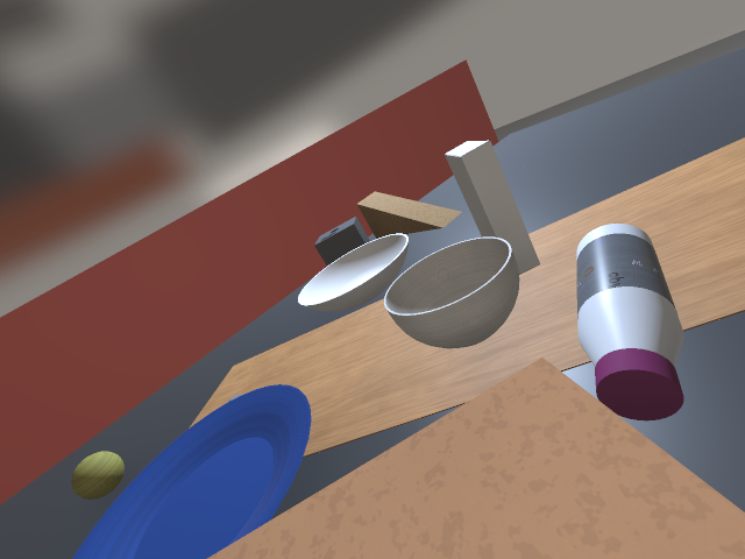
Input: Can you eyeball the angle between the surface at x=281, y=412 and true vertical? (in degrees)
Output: 66 degrees
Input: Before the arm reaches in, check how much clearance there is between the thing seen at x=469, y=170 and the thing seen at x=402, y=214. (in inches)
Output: 7.1in
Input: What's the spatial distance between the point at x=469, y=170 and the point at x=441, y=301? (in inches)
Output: 4.5in
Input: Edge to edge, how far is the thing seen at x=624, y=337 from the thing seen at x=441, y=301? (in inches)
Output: 1.4in
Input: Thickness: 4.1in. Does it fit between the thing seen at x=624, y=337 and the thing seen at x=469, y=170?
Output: No
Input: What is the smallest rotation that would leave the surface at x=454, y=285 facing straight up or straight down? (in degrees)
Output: 58 degrees
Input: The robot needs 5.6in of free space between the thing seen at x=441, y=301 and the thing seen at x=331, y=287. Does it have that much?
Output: No
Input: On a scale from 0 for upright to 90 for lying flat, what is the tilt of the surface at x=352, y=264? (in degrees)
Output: 42 degrees
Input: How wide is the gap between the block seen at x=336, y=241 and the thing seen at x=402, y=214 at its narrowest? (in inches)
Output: 0.6in
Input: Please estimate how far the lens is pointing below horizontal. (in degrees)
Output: 18 degrees
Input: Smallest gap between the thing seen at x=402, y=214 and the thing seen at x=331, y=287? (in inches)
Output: 3.5in
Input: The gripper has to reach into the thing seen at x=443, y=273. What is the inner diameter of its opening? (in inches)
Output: 4.0in
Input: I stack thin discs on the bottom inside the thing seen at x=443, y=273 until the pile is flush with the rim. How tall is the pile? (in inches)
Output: 1.9in
